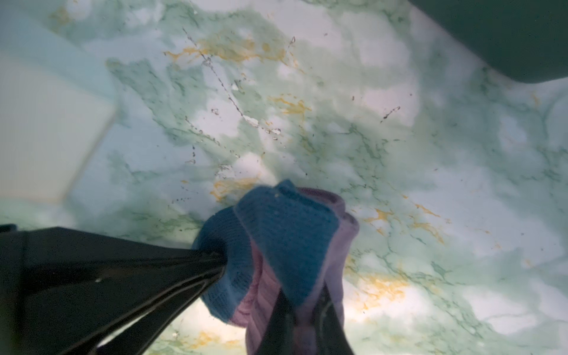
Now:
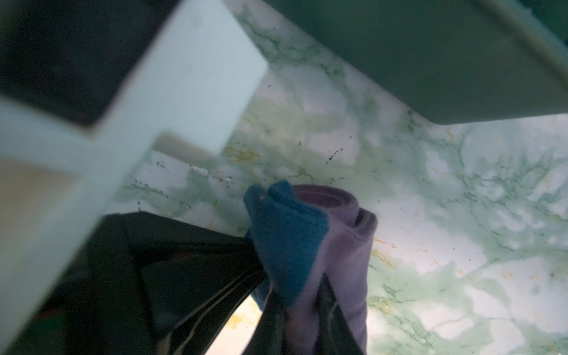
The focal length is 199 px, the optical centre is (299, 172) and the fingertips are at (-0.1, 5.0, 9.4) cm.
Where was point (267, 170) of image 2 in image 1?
[316, 125]
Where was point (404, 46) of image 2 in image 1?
out of view
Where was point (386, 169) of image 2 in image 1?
[449, 133]
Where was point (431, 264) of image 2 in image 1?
[492, 247]
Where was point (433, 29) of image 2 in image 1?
out of view
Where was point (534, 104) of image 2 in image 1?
out of view
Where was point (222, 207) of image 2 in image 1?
[269, 159]
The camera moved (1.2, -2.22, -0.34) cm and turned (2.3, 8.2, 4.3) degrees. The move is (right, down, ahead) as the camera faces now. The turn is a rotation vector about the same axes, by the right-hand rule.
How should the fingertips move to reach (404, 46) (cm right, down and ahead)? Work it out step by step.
Same point in image 1: out of view, so can't triangulate
Depth by eye ≈ 9.3 cm
Right of the camera ≈ 4.9 cm
Down from the camera ≈ -5.5 cm
Offset = (right, down, depth) - fingertips = (4.9, -5.5, 9.3) - (-0.1, 5.0, 9.4) = (5.0, -10.5, -0.1) cm
Between the fingers? no
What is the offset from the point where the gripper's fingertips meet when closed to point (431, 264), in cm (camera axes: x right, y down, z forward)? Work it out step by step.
Same point in image 1: (492, 247)
Lens distortion: small
Without the rotation = (492, 247) rotated by (-2.3, -8.2, -4.3) degrees = (450, 235)
Shift in y = 235 - 264 = -29 px
Pixels from centre = 235 - 172 = 63 px
Depth = (focal length × move down - pixels from centre × move ahead) / shift = (199 × (-2.22) - 63 × (-0.34)) / (-29) = (-441.78 - (-21.42)) / (-29) = -420.36 / (-29) = 14.5 cm
Right of the camera ≈ 9.6 cm
Down from the camera ≈ 6.3 cm
Offset = (right, down, depth) - fingertips = (9.6, 6.3, 14.5) - (-0.1, 5.0, 9.4) = (9.7, 1.3, 5.1) cm
Between the fingers? no
